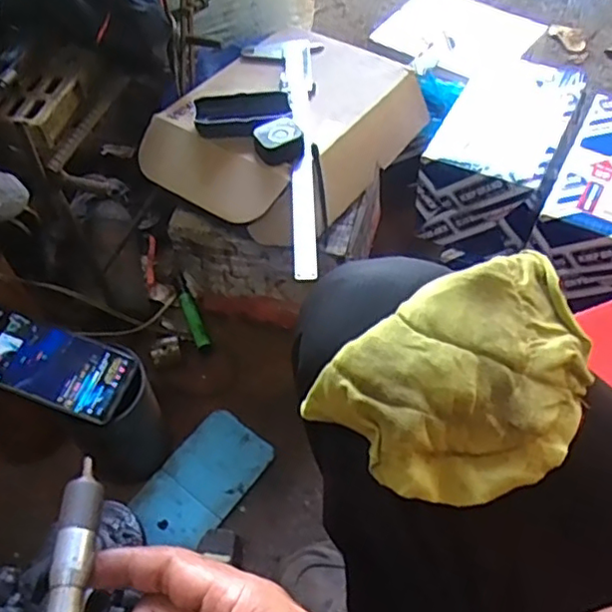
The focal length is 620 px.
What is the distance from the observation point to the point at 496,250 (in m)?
0.72

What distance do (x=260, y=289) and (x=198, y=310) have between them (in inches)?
4.31

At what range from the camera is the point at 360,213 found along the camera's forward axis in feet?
2.46

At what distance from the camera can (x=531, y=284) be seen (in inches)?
13.04

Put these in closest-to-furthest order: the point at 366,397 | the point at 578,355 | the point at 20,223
the point at 366,397 < the point at 578,355 < the point at 20,223

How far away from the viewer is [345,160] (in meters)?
0.71

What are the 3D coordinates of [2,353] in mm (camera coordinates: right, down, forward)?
(-292, 46, 599)

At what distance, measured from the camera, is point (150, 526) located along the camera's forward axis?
69.1 cm

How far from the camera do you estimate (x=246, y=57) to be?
0.81 metres

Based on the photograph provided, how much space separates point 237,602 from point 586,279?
52.5cm

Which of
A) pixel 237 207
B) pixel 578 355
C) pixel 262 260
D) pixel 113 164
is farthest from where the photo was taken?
pixel 113 164

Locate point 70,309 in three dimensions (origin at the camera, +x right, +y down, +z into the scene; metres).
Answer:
(-0.318, 0.005, 0.842)

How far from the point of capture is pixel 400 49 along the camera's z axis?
3.406 ft

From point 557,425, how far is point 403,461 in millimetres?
84

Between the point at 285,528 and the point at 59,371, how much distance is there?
11.71 inches

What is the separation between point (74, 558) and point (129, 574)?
25mm

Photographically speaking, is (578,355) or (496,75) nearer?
(578,355)

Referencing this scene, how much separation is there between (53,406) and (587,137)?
616mm

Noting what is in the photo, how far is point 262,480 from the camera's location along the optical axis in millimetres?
731

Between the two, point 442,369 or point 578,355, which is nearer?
point 442,369

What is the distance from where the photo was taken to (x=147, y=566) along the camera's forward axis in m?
0.27

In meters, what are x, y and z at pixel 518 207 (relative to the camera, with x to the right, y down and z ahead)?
(0.227, -0.105, 0.666)

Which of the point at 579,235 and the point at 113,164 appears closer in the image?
the point at 579,235
